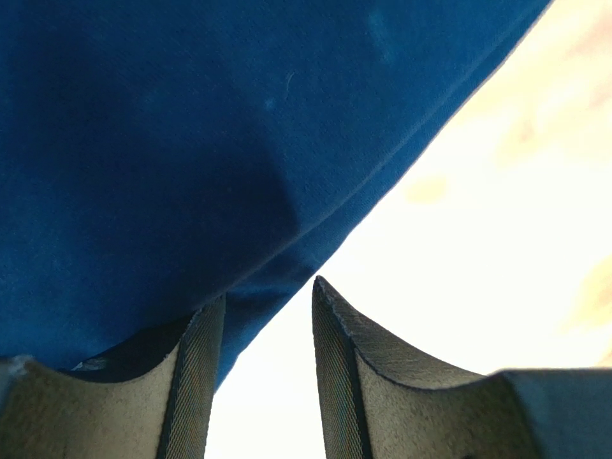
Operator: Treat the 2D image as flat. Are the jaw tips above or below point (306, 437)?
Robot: above
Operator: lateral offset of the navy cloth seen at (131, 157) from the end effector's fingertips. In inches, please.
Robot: left 1.5 in
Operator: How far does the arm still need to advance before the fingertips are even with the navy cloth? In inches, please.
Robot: 0.4 in
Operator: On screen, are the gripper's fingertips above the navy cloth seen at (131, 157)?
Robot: no
